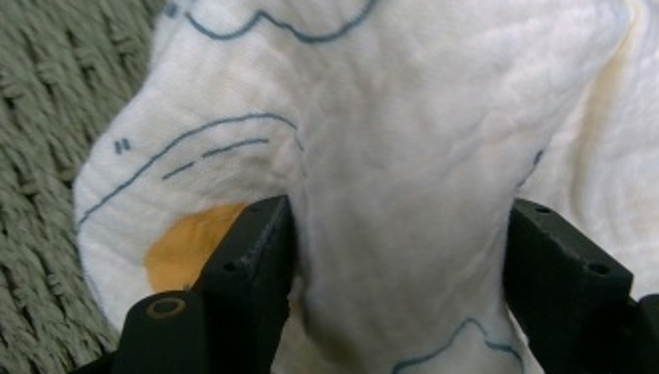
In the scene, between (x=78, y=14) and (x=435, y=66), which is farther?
(x=78, y=14)

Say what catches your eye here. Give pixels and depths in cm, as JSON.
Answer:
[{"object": "crumpled white cloth", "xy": [413, 112], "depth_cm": 7.9}]

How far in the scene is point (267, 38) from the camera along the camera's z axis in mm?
90

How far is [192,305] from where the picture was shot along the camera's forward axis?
0.066 metres

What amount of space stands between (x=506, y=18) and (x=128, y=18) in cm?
8.9

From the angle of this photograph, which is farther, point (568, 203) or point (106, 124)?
point (106, 124)

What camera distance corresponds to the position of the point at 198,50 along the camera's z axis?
91mm

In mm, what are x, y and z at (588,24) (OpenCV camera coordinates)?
(48, -30, 78)

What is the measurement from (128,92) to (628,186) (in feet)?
0.386

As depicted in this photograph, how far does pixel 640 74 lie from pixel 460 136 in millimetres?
39

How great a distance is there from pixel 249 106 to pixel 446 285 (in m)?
0.054

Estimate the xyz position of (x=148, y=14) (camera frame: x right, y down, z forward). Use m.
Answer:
(-0.045, -0.043, 0.111)

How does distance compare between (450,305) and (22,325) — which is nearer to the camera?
(450,305)

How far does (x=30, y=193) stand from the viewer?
0.388ft

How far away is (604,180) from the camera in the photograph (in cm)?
8.8

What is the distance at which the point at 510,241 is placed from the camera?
0.285 ft

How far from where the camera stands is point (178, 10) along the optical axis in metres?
0.092

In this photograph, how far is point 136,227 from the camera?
0.097m
